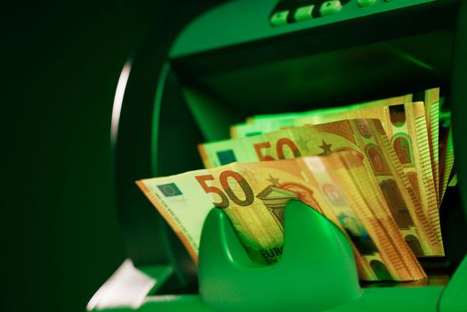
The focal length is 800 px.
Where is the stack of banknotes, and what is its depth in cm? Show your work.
Location: (326, 176)
Endpoints: (142, 190), (452, 174)
Size in the image = √((452 - 142)² + (190 - 174)²) = 310 px
Real size ≈ 17.0 cm
Depth = focal length × real size / size in the image = 800 × 17.0 / 310 = 43.9 cm
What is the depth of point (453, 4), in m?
0.439
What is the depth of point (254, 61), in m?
0.504
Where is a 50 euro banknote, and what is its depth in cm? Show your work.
Location: (268, 205)
Endpoints: (137, 184), (401, 234)
Size in the image = √((401 - 137)² + (234 - 184)²) = 269 px
Real size ≈ 14.4 cm
Depth = focal length × real size / size in the image = 800 × 14.4 / 269 = 42.8 cm
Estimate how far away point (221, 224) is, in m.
0.440
